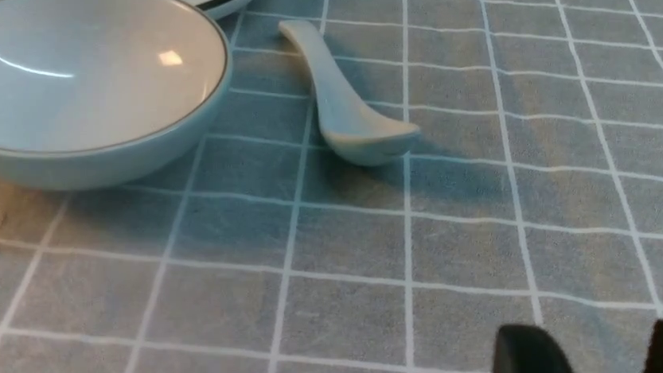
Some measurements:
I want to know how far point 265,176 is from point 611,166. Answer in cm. 16.0 centimetres
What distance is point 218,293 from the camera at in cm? 27.0 centimetres
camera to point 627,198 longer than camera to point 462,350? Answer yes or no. yes
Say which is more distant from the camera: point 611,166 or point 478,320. point 611,166
